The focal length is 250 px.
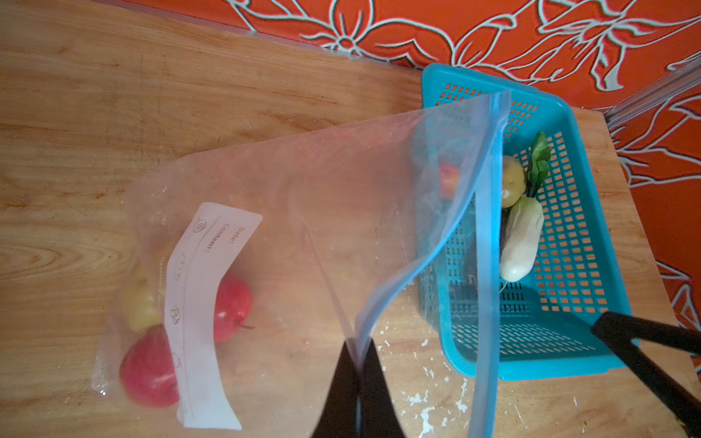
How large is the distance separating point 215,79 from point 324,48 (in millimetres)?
200

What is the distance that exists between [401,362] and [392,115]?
1.101 ft

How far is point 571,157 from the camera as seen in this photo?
37.3 cm

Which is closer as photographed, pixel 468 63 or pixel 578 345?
pixel 578 345

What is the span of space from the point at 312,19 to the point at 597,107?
0.709 metres

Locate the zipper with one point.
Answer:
(489,227)

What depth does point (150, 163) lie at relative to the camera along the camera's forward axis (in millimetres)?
308

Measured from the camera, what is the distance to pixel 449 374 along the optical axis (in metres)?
0.329

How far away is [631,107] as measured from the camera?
1.944ft

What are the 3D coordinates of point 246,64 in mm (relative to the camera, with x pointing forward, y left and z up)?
(383, 171, 214)

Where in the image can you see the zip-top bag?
(303, 190)

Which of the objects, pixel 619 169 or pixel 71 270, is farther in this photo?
pixel 619 169

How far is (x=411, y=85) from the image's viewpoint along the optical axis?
0.461 m

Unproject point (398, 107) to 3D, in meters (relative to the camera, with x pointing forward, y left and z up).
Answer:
(0.437, -0.076, 0.171)

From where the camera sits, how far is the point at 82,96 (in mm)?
309

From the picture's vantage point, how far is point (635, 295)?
45.4 centimetres

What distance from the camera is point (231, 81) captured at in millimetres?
368

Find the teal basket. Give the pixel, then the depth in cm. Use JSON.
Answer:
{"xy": [550, 364], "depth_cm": 25.2}

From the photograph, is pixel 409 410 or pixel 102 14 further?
pixel 102 14

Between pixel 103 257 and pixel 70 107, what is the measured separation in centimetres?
18.6
